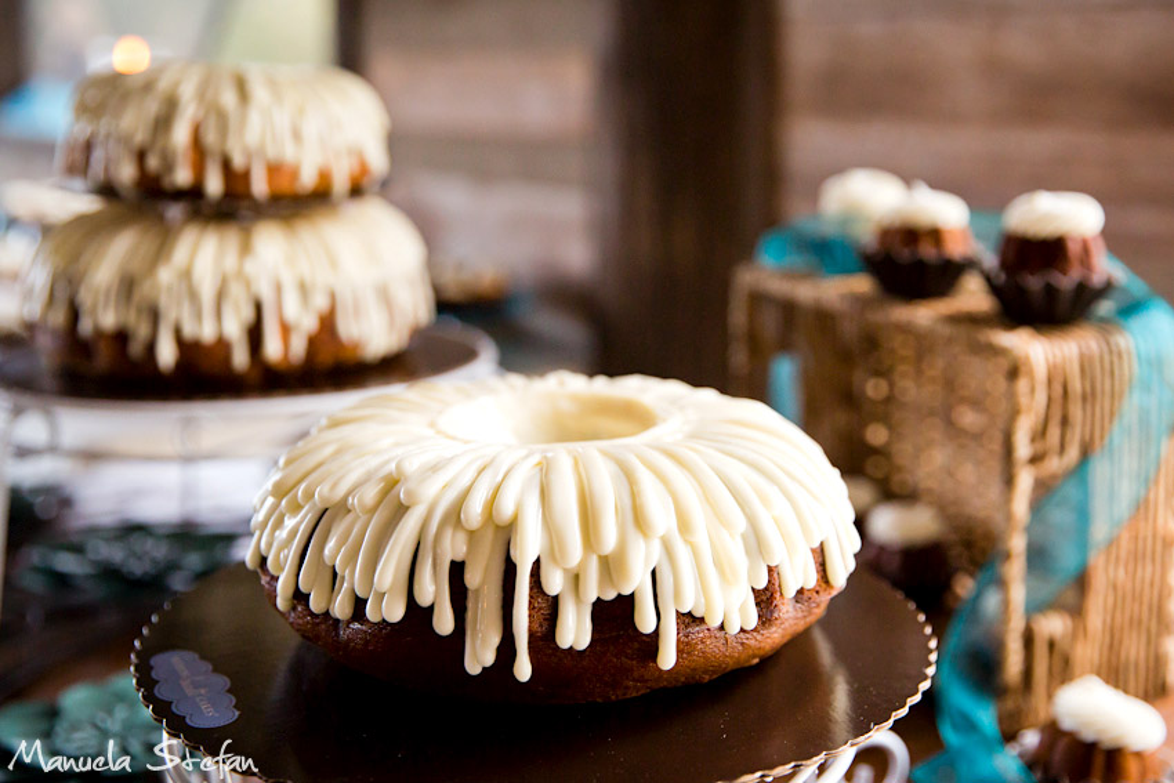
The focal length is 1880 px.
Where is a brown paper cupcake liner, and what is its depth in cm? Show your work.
Location: (1047, 296)
Edge pixels: (990, 292), (1116, 283)
Size in the image = √((1116 - 990)² + (292 - 283)²) = 126 px
Physical size ≈ 7.5 cm
Depth = focal length · physical size / size in the image = 1880 · 7.5 / 126 = 111.9 cm
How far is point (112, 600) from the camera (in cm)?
140.4
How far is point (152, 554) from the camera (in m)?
1.483
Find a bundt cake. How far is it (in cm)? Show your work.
Location: (554, 535)
Edge pixels: (252, 543), (857, 535)
Size in the image = √((857 - 252)² + (543 - 535)²) = 605 px
Physical size ≈ 25.1 cm
Depth = focal length · physical size / size in the image = 1880 · 25.1 / 605 = 78.0 cm
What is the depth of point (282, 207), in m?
1.200
